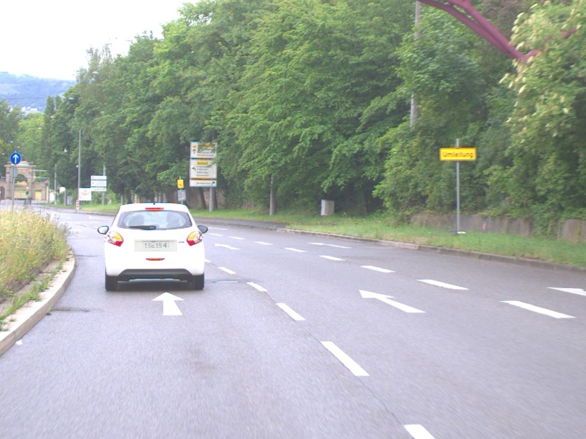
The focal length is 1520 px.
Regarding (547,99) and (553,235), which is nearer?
(547,99)

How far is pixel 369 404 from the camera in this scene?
1142cm

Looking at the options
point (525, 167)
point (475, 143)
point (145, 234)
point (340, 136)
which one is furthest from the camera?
point (340, 136)

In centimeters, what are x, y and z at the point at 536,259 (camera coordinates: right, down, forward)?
(536, 87, 3359)

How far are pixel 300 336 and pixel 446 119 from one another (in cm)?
3609

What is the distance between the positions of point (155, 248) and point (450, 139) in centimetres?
2699

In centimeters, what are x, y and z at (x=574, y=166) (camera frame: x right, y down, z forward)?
(696, -131, 3773)

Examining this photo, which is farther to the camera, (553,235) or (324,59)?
(324,59)

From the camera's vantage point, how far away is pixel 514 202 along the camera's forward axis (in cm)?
4531

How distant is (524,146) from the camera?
39.5m

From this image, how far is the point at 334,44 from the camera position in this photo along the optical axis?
7061 centimetres

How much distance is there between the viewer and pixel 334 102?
70.7 m

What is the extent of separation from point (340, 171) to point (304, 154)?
183cm

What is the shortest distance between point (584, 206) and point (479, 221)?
9.30m

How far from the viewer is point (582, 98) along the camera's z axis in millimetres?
31160

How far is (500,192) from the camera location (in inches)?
1833

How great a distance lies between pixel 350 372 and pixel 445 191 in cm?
3588

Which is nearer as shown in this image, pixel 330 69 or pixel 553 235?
pixel 553 235

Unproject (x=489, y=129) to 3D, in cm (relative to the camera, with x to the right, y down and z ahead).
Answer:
(620, -283, 4802)

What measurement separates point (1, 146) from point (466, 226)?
26.7 metres

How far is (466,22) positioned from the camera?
50.1 m

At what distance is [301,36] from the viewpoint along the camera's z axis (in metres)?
77.3

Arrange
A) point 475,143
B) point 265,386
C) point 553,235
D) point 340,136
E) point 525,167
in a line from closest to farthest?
point 265,386 < point 553,235 < point 525,167 < point 475,143 < point 340,136
